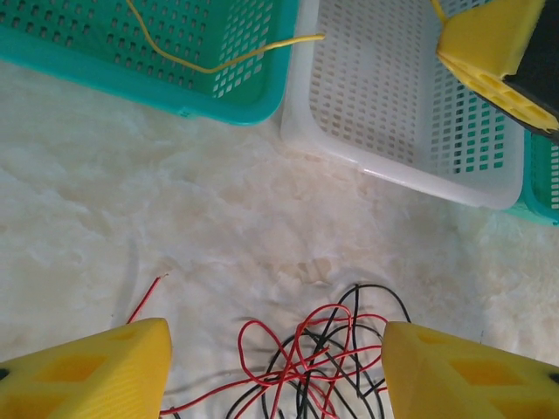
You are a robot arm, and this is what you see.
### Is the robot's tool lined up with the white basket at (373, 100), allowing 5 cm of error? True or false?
false

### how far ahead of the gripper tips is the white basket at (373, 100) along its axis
34.9 cm

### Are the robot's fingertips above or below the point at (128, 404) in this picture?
above

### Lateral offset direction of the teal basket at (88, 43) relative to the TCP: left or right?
left

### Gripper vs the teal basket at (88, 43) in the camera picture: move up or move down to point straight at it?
up

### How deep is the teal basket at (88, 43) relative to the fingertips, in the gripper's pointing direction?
24.0 cm

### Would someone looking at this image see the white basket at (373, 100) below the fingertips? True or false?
false

